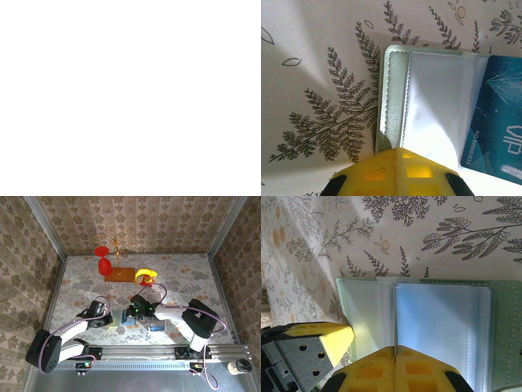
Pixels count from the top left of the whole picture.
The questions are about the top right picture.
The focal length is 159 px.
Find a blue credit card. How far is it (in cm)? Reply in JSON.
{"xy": [501, 118], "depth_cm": 11.2}
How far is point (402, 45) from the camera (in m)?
0.083
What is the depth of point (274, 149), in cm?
6.7
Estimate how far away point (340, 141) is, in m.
0.081
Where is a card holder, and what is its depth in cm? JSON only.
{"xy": [395, 90], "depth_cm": 8.8}
